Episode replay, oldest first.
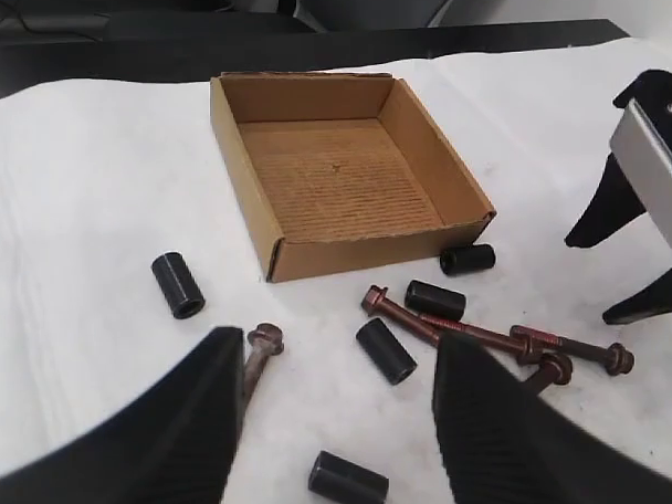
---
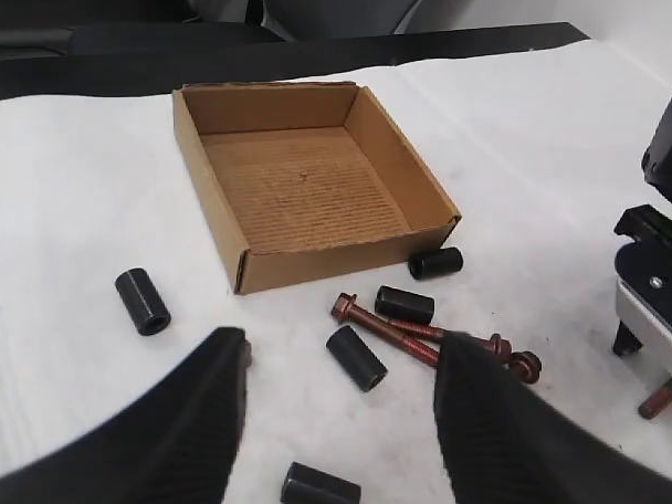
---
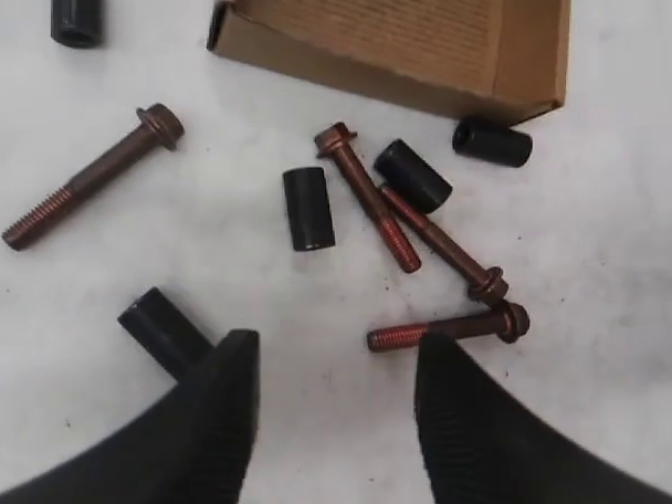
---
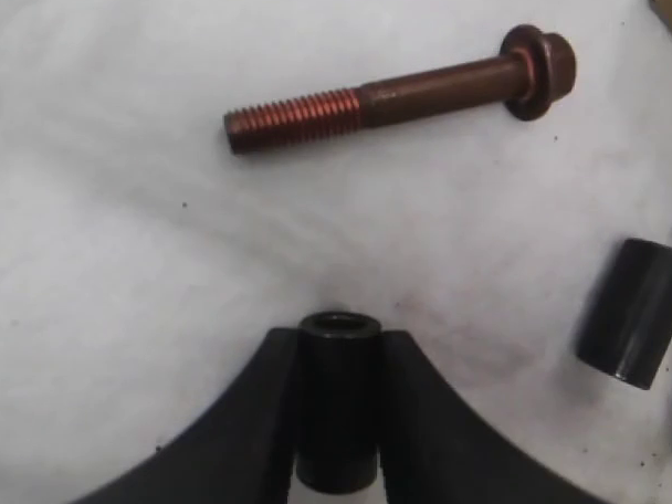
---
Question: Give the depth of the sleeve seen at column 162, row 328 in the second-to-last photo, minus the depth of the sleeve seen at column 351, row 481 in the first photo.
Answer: -53 mm

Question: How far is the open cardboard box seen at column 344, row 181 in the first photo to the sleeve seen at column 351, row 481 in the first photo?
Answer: 213 mm

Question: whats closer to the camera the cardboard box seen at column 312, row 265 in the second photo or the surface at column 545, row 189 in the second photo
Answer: the cardboard box seen at column 312, row 265 in the second photo

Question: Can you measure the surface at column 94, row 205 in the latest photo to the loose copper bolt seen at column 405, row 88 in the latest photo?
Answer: 66 mm

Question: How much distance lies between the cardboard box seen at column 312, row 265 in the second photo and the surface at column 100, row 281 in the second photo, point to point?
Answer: 119 mm

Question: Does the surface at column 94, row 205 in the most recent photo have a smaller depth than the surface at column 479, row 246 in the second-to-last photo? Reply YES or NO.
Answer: YES

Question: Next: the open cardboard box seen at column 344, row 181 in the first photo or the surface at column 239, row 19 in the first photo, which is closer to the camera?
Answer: the open cardboard box seen at column 344, row 181 in the first photo

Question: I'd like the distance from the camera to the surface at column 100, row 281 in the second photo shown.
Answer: 304 mm

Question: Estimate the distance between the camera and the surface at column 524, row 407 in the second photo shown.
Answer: 87 mm

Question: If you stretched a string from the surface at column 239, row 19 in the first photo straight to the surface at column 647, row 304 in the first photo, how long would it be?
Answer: 1019 mm

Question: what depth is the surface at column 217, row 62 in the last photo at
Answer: 109 mm

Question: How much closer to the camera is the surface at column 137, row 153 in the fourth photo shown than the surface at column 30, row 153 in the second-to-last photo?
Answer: 93 mm

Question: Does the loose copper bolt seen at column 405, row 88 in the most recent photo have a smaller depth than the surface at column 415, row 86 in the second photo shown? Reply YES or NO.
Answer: YES

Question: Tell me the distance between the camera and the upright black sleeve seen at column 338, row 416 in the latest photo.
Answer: 105 mm

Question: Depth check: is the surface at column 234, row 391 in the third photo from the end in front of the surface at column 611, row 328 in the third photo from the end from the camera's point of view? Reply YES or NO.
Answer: YES

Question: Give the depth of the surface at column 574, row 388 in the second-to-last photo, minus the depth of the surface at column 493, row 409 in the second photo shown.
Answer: 186 mm

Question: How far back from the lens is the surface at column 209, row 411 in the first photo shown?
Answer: 94 mm

